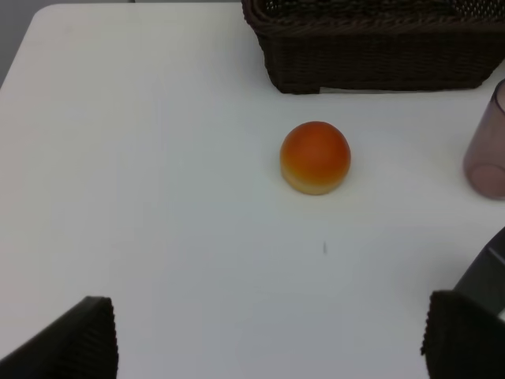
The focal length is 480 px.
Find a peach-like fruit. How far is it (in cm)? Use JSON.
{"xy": [315, 156], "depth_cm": 42.4}
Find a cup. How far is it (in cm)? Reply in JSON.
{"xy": [487, 150], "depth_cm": 41.1}
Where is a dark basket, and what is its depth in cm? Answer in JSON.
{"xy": [379, 47], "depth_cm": 46.3}
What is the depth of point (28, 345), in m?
0.095
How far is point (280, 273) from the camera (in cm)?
40.6
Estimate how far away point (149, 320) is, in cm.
38.2
